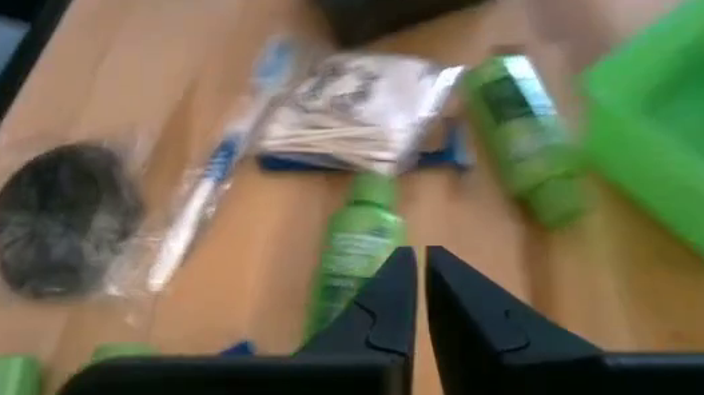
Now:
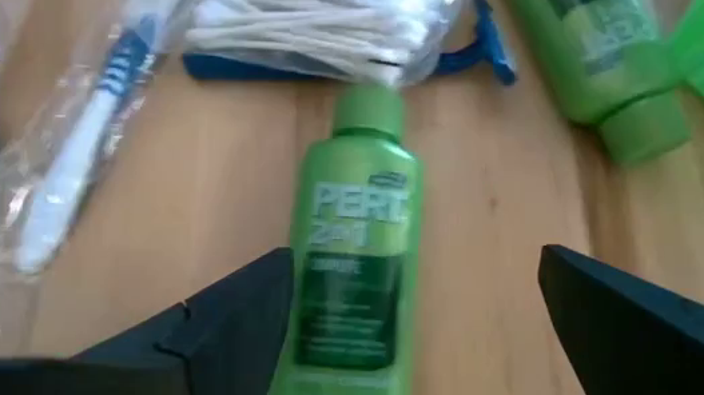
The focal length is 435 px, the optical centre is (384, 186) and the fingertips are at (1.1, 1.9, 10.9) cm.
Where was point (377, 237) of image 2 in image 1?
[368, 266]
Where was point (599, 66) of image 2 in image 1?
[520, 160]
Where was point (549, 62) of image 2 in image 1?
[492, 157]
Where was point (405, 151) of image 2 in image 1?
[391, 214]
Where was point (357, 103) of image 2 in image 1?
[363, 185]
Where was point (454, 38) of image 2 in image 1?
[432, 142]
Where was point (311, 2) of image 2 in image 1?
[337, 123]
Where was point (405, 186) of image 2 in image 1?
[390, 235]
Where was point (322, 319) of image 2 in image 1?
[329, 313]
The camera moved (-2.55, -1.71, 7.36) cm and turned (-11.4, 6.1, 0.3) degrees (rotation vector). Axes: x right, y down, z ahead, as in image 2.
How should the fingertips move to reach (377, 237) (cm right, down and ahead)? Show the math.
Same point in image 1: (368, 266)
Lens distortion: small
Corrected for the turn = (368, 266) rotated by (11.4, -6.1, -0.3) degrees = (322, 179)
Parallax in y = 179 − 237 = -58 px
Pixels from centre = 179 − 186 = -7 px
Depth = (focal length × move down − pixels from centre × move ahead) / parallax = (435 × (-1.71) − (-7) × 7.36) / (-58) = (-743.85 − (-51.52)) / (-58) = -692.33 / (-58) = 11.9 cm
Right of the camera = (x − centre x) × depth / focal length = (377 − 384) × 11.9 / 435 = -0.2 cm
Down from the camera = (y − centre y) × depth / focal length = (237 − 186) × 11.9 / 435 = 1.4 cm
From the fingertips = (right, down, depth) − fingertips = (-0.2, 1.4, 11.9) − (1.1, 1.9, 10.9) = (-1.3, -0.5, 1.0) cm
Would closing now pinch that exact spot? maybe
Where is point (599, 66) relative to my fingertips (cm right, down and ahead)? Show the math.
Same point in image 1: (520, 160)
Lens distortion: small
Corrected for the turn = (520, 160) rotated by (11.4, -6.1, -0.3) degrees = (474, 72)
Parallax in x = 474 − 599 = -125 px
Pixels from centre = 474 − 384 = 90 px
Depth = (focal length × move right − pixels from centre × move ahead) / parallax = (435 × (-2.55) − 90 × 7.36) / (-125) = (-1109.25 − 662.4) / (-125) = -1771.65 / (-125) = 14.2 cm
Right of the camera = (x − centre x) × depth / focal length = (599 − 384) × 14.2 / 435 = 7.0 cm
Down from the camera = (y − centre y) × depth / focal length = (66 − 186) × 14.2 / 435 = -3.9 cm
From the fingertips = (right, down, depth) − fingertips = (7.0, -3.9, 14.2) − (1.1, 1.9, 10.9) = (5.9, -5.8, 3.3) cm
Would closing now pinch that exact spot? no
